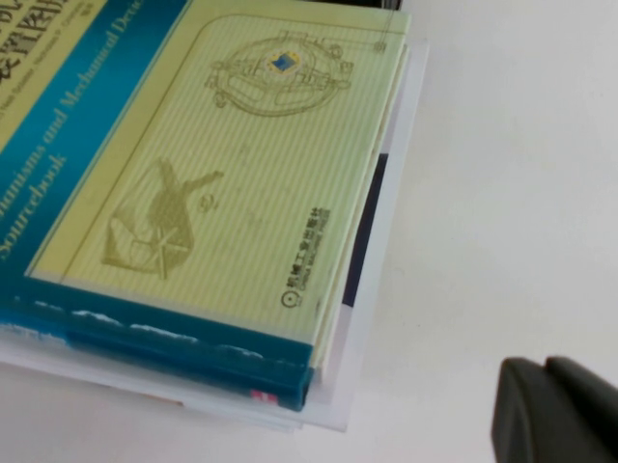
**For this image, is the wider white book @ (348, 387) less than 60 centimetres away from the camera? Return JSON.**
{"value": true}

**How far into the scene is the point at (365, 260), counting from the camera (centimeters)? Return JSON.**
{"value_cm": 25.5}

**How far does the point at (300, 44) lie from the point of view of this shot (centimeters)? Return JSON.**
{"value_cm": 27.6}

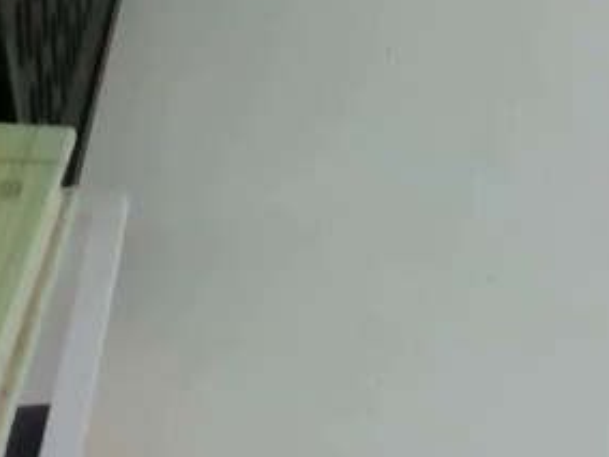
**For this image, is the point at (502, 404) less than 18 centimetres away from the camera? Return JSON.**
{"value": false}

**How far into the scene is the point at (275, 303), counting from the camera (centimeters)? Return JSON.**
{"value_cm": 37.8}

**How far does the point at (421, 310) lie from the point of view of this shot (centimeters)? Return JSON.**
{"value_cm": 37.7}

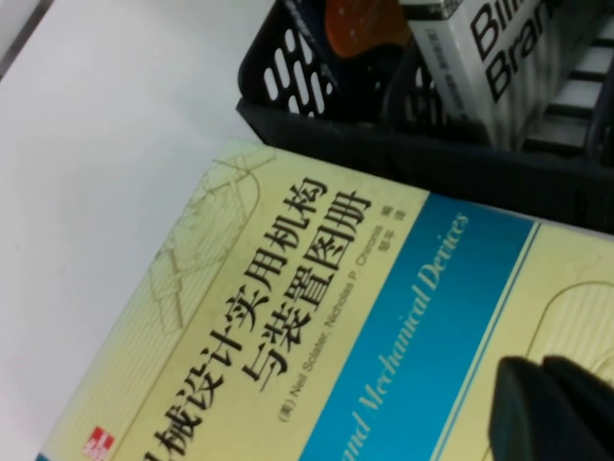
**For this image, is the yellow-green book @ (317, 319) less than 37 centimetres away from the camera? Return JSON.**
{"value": true}

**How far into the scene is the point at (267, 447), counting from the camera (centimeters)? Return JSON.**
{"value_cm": 21.7}

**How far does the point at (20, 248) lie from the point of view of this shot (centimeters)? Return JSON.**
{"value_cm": 44.8}

